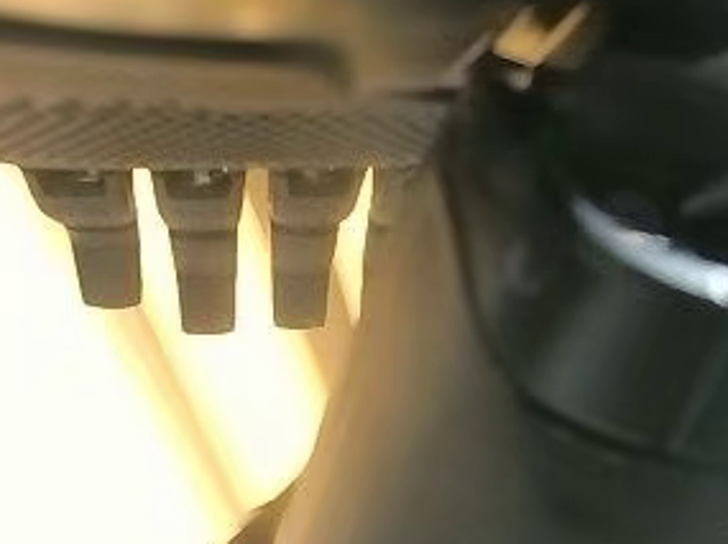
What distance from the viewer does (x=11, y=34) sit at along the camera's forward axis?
5.4 cm

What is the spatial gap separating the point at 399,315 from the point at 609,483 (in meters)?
0.02

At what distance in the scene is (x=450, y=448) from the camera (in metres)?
0.06

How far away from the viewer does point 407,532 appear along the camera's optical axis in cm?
6.1

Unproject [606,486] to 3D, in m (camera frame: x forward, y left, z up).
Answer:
(0.055, -0.017, -0.016)

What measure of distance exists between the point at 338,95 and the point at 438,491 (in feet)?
0.10

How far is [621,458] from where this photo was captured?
54mm

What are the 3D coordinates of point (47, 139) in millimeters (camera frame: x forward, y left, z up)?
(76, 31, 13)

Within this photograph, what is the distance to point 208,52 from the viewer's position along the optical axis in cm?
5.7

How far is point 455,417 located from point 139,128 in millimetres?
44

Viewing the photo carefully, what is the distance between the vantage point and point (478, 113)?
59 millimetres

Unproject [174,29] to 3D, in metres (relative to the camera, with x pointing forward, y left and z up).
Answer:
(0.054, 0.013, 0.016)

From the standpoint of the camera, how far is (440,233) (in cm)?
5.9

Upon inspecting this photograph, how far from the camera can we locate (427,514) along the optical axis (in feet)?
0.20

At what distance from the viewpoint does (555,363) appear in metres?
0.05

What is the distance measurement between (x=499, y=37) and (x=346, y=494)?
0.04 m

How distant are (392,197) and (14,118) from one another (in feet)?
0.15

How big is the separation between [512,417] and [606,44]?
26mm
